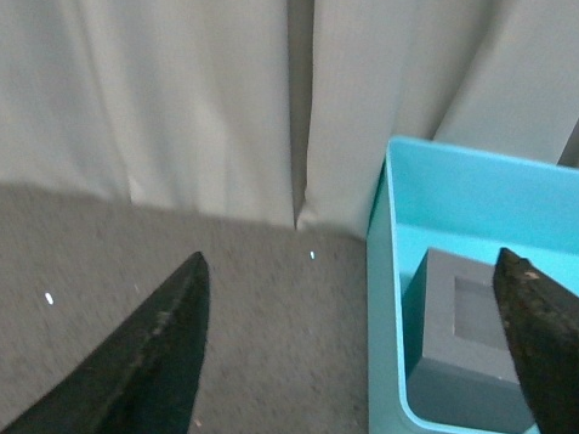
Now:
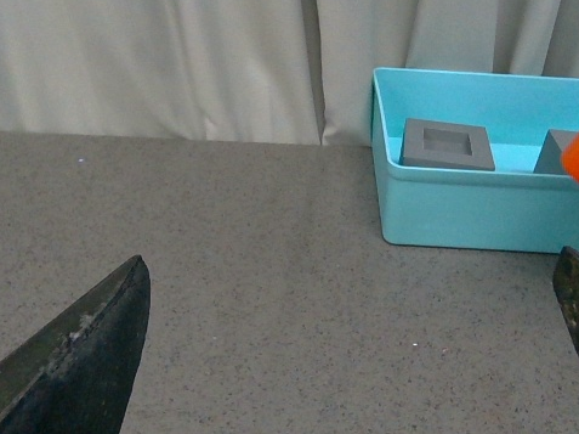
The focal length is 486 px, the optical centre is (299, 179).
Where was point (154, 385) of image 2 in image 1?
out of view
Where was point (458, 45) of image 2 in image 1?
[519, 127]
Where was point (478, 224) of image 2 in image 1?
out of view
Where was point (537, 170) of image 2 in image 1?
out of view
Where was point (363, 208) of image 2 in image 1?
[345, 374]
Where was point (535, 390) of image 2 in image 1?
out of view
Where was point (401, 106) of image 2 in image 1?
[417, 194]
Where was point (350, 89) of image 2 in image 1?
[346, 172]
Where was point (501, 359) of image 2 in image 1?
out of view
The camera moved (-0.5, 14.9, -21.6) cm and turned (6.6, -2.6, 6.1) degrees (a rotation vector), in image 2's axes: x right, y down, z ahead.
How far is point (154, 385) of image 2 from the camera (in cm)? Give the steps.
Same point in image 1: out of view, so can't triangulate
Depth by eye ≈ 36.7 cm
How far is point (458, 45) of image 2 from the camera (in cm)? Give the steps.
Same point in image 1: (519, 127)
Lens distortion: small
Without the rotation = (519, 127) rotated by (-6.6, 2.6, -6.1) degrees = (540, 158)
Disparity in y = 158 - 45 = 113 px
Pixels from centre = 158 - 179 = -21 px
Depth = (focal length · move down - pixels from centre · move ahead) / disparity = (486 · 14.9 - (-21) · (-21.6)) / 113 = (7241.4 - 453.6) / 113 = 6787.8 / 113 = 60.1 cm
